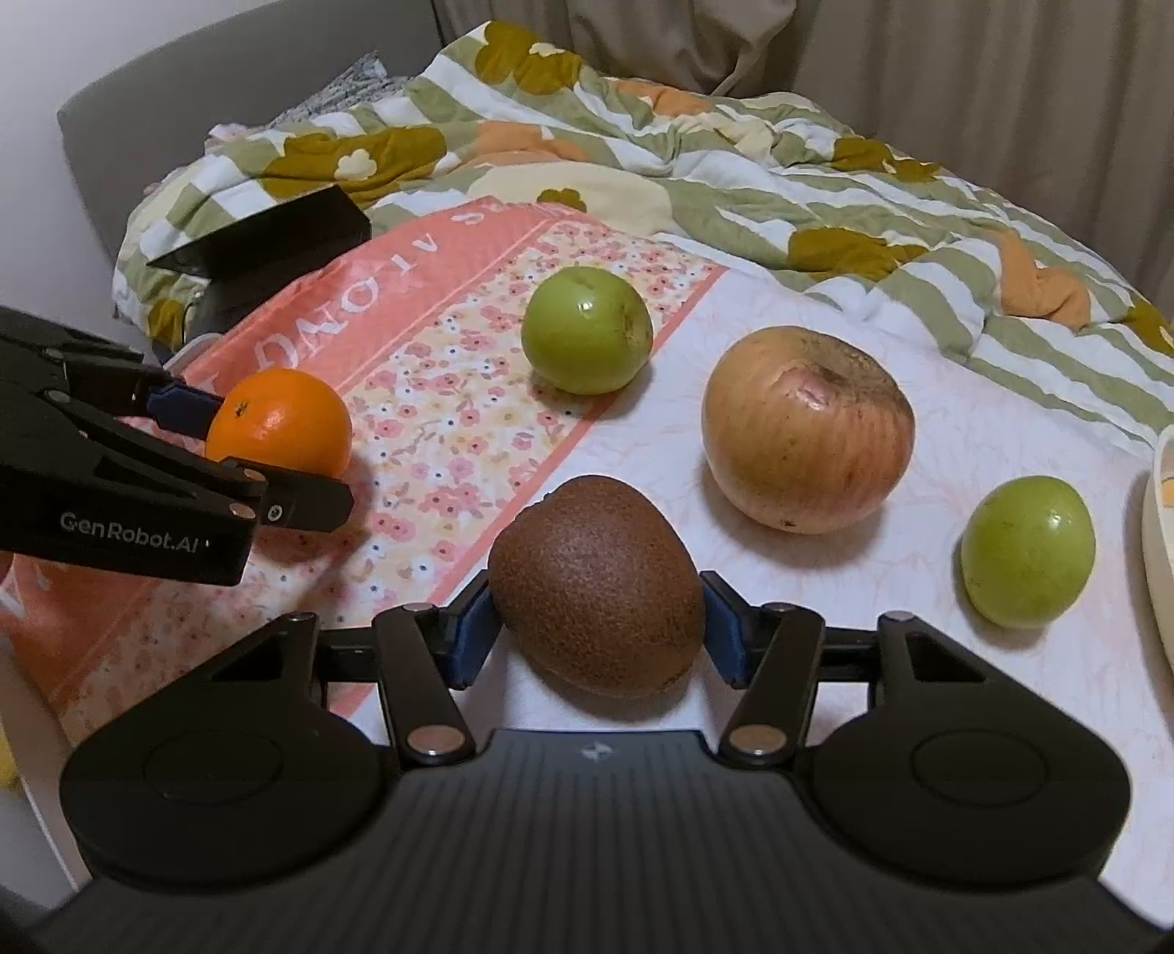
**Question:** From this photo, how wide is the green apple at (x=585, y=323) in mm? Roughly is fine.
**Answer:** Approximately 52 millimeters

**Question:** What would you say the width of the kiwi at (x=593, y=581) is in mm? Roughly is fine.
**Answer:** Approximately 46 millimeters

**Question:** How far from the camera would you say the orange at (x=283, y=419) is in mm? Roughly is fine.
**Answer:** Approximately 156 millimeters

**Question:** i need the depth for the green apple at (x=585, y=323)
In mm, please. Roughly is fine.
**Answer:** Approximately 202 millimeters

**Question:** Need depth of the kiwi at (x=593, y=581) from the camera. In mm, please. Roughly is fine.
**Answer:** Approximately 116 millimeters

